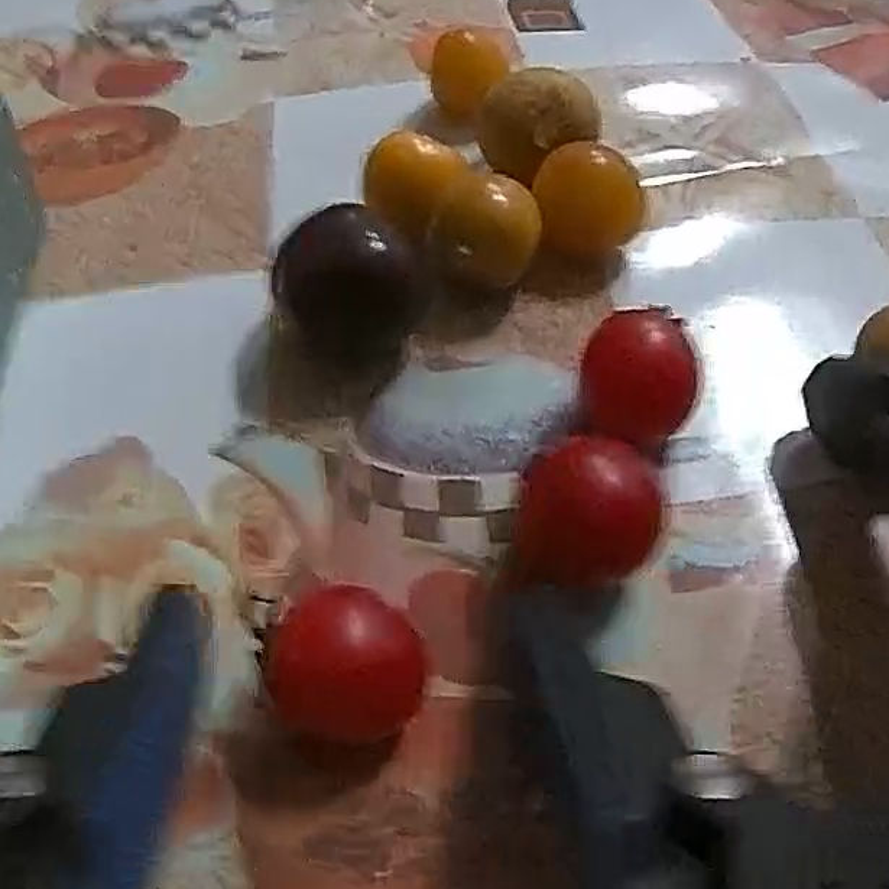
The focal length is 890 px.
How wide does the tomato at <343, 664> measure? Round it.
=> around 2 cm
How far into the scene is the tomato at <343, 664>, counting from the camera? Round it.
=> around 11 cm
